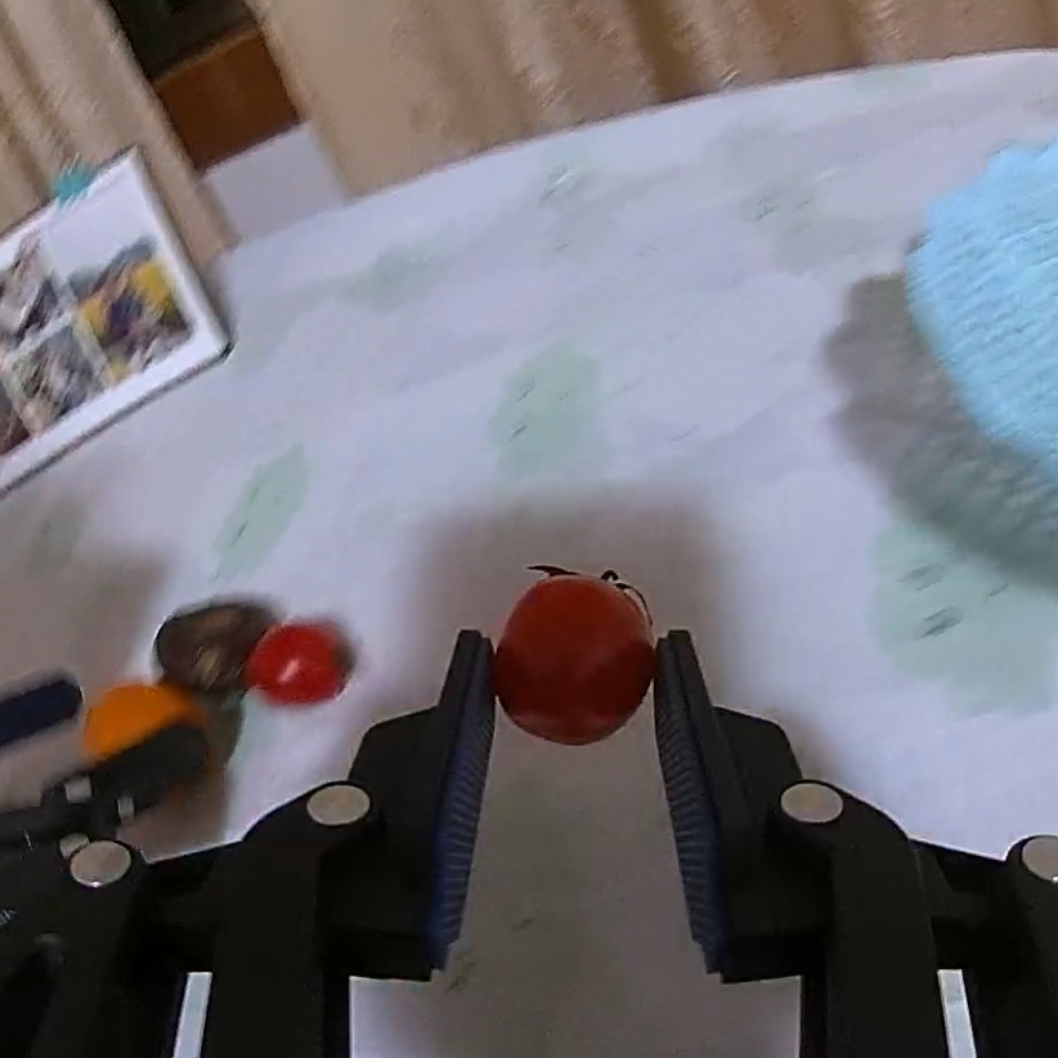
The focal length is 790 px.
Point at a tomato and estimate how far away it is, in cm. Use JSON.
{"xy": [577, 666], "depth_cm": 11.3}
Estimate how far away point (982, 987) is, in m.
0.061
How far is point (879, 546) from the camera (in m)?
0.195
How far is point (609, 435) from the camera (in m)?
0.266
